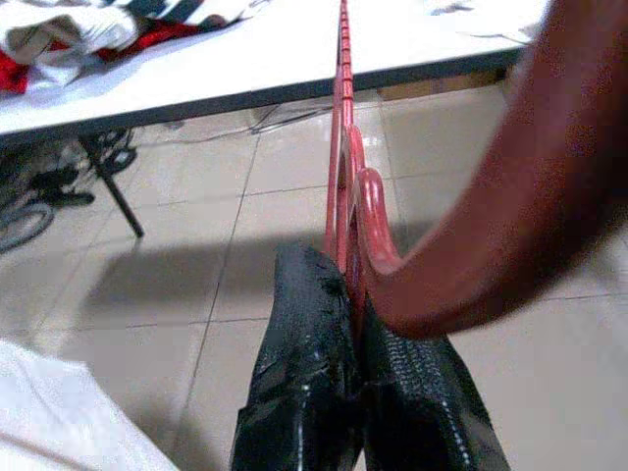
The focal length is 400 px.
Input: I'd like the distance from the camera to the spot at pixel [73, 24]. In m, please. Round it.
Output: 0.45
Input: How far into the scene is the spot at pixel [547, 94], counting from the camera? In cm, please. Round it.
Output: 4
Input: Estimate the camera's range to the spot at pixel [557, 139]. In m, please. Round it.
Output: 0.04
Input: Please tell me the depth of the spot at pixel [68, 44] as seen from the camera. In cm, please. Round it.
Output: 48
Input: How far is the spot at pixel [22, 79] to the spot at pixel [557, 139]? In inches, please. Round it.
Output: 25
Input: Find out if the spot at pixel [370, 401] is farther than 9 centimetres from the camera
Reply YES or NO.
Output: NO.
